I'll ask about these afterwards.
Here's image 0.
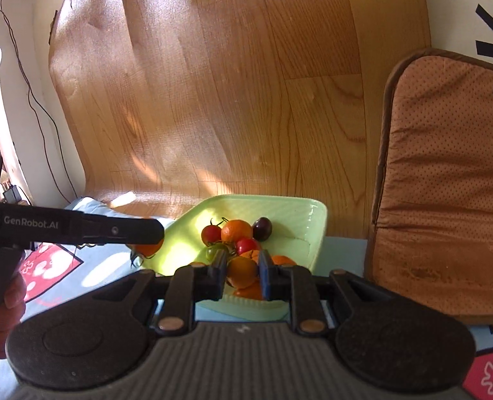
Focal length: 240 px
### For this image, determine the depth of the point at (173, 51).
The camera is separated from the point at (173, 51) by 281 mm.

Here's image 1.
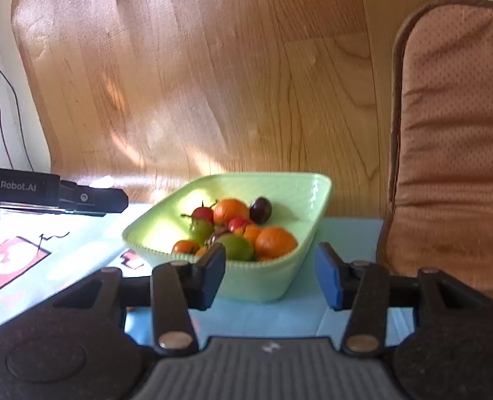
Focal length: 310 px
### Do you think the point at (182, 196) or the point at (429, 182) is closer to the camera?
Of the two, the point at (182, 196) and the point at (429, 182), the one nearest the camera is the point at (429, 182).

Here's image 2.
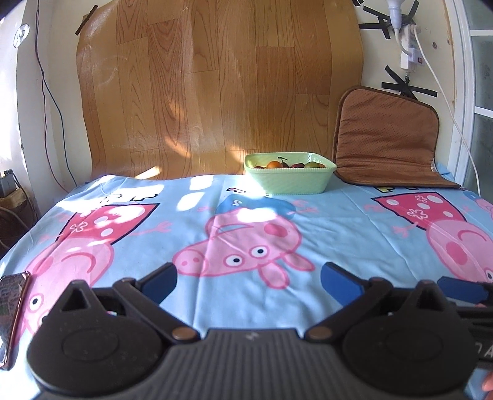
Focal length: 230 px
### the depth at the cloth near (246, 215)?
The camera sees the cloth near (246, 215) at a depth of 350 mm.

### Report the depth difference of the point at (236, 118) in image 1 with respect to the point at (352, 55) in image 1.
How much farther the point at (236, 118) in image 1 is than the point at (352, 55) in image 1 from the camera: 99 mm.

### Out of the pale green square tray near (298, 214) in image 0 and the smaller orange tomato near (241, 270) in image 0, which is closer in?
Between the pale green square tray near (298, 214) in image 0 and the smaller orange tomato near (241, 270) in image 0, the lens is nearest to the smaller orange tomato.

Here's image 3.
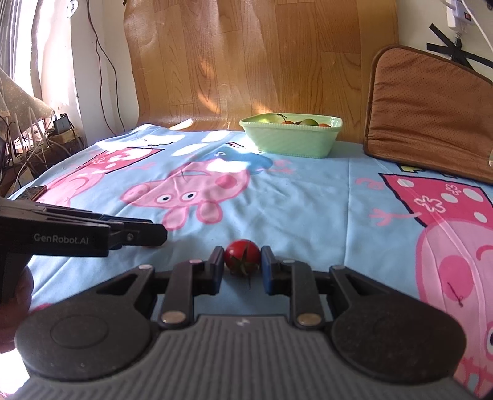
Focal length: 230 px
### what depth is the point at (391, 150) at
The point at (391, 150) is at a depth of 352 mm.

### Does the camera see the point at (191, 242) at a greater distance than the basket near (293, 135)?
nope

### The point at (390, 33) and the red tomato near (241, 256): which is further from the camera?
Of the point at (390, 33) and the red tomato near (241, 256), the more distant from the viewpoint is the point at (390, 33).

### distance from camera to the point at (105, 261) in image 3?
The distance between the lens and the point at (105, 261) in image 3 is 176 mm.

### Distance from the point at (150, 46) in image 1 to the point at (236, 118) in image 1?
The straight-line distance between the point at (236, 118) in image 1 and the point at (150, 46) in image 1 is 158 mm.

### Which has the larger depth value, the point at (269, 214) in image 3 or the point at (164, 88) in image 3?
In terms of distance to the camera, between the point at (269, 214) in image 3 and the point at (164, 88) in image 3 the larger belongs to the point at (164, 88) in image 3.

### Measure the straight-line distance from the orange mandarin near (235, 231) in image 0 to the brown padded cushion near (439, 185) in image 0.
distance from the orange mandarin near (235, 231) in image 0 to the brown padded cushion near (439, 185) in image 0 is roughly 262 mm

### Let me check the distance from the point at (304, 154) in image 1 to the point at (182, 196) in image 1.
Taking depth into account, the point at (304, 154) in image 1 and the point at (182, 196) in image 1 are 155 mm apart.

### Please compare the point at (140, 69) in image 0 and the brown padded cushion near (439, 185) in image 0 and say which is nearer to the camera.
When the point at (140, 69) in image 0 and the brown padded cushion near (439, 185) in image 0 are compared by distance to the camera, the closer is the brown padded cushion near (439, 185) in image 0.

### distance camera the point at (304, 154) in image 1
As far as I can tell, the point at (304, 154) in image 1 is 379 mm from the camera.

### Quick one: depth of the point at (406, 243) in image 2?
From the lens, the point at (406, 243) in image 2 is about 260 mm away.

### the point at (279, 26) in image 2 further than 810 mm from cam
nope

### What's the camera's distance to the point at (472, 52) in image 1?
Relative to the camera, the point at (472, 52) in image 1 sits at a depth of 220 mm.

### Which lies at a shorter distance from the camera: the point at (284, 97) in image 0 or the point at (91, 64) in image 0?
The nearer to the camera, of the point at (284, 97) in image 0 and the point at (91, 64) in image 0, is the point at (284, 97) in image 0.

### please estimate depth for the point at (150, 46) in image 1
The picture puts the point at (150, 46) in image 1 at a depth of 378 mm.

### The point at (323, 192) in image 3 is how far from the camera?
Measured from the camera, the point at (323, 192) in image 3 is 248 mm away.

